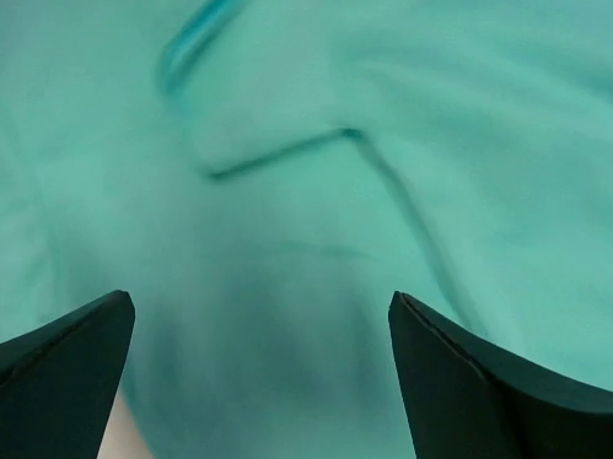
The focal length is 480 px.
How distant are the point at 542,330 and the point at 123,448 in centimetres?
20.6

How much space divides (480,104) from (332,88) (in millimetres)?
63

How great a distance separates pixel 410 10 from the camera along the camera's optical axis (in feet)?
0.694

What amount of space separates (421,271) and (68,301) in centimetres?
17.2

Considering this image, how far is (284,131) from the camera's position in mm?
218

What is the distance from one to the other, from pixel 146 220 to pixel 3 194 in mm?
78

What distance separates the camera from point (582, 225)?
207 mm

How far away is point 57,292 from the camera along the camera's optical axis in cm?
23.3

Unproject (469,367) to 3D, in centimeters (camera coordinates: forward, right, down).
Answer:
(9.1, 3.1, 2.6)

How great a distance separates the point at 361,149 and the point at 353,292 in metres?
0.064

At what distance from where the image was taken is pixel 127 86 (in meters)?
0.226

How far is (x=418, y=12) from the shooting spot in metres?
0.211

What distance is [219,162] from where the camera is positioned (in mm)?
222

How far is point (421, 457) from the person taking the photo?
119mm

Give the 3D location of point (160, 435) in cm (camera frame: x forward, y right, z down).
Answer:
(22.9, -7.2, 10.2)

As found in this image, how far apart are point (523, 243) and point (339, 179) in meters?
0.083

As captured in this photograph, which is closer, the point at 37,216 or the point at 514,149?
the point at 514,149

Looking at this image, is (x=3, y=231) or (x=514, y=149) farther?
(x=3, y=231)

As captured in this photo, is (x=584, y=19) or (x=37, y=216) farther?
(x=37, y=216)

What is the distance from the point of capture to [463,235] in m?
0.212

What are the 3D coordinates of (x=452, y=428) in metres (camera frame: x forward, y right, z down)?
(0.099, 0.030, 0.041)
